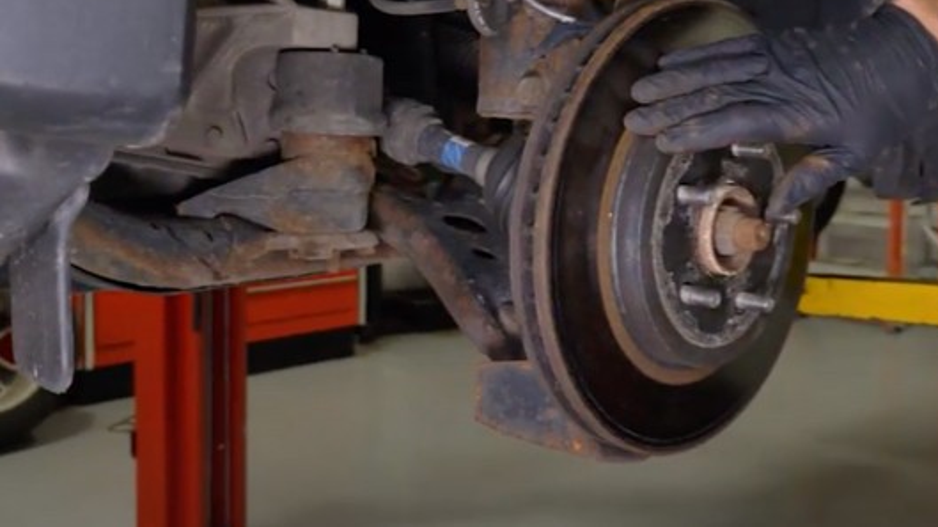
Next: overall length of the brake rotor. No need to be exact. Write numbers in words.
one foot
Compute the depth of the black nitrile glove in camera coordinates. No need to be exact. Write numbers in words.
four feet
